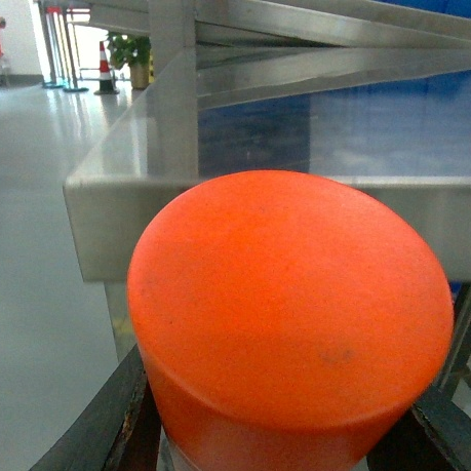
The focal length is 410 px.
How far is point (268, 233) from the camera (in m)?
0.065
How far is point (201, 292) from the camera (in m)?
0.061
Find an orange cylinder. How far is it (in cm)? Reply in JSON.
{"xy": [290, 305], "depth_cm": 6.1}
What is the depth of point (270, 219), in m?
0.066
